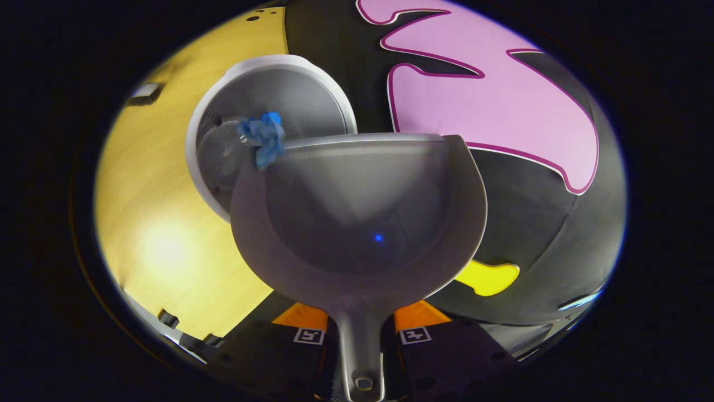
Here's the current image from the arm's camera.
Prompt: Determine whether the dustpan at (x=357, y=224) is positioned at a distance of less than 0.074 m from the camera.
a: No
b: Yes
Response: a

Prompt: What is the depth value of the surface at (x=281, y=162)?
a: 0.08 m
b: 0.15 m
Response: b

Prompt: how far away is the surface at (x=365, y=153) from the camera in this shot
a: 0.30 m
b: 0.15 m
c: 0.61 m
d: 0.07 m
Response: b

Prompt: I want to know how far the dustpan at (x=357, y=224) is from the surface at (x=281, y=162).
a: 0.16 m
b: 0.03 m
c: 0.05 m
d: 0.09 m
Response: d

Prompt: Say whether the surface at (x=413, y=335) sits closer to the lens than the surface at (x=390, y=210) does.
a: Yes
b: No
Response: a

